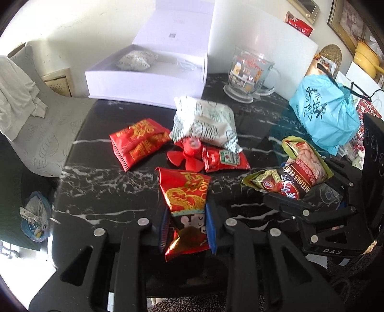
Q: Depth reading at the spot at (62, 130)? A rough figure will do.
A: 50 centimetres
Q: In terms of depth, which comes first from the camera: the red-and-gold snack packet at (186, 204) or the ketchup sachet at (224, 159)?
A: The red-and-gold snack packet
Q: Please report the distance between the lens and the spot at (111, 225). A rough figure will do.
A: 13 centimetres
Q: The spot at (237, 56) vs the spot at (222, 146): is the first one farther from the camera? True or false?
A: True
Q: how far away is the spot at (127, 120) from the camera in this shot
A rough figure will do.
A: 22 centimetres
